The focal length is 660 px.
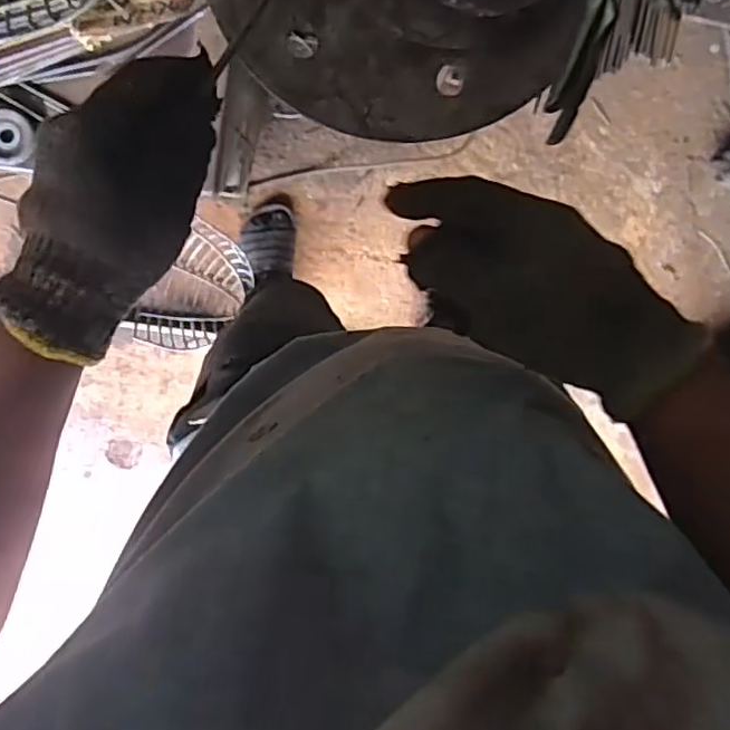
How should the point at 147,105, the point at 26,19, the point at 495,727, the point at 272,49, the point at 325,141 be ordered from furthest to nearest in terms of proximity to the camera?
the point at 325,141
the point at 26,19
the point at 272,49
the point at 147,105
the point at 495,727

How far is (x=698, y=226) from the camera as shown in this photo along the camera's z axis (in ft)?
4.310

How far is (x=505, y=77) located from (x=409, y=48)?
0.059m

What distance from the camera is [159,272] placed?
1.019 feet

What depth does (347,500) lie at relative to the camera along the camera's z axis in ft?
0.894

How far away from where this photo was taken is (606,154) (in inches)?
48.73

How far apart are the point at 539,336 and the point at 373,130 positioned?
163mm

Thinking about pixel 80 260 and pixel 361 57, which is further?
pixel 361 57

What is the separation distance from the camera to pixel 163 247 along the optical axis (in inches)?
12.19

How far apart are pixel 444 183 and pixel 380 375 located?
0.355ft

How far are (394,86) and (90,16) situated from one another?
0.374m

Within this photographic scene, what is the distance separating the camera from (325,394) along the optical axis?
32.6cm

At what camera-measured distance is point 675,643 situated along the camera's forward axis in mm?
198

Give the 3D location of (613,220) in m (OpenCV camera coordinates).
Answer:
(0.470, -0.288, 1.290)

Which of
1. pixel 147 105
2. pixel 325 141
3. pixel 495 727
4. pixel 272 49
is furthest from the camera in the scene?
pixel 325 141

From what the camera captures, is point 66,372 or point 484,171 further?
point 484,171

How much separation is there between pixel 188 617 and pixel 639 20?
842mm

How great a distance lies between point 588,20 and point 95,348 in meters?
0.272

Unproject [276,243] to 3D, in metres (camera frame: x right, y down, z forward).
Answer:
(-0.167, -0.227, 1.169)

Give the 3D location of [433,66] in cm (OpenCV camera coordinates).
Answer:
(3.9, -17.7, 37.3)

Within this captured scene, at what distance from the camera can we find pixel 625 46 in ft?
2.547

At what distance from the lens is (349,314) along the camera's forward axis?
1.269 m

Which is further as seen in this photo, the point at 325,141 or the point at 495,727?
the point at 325,141
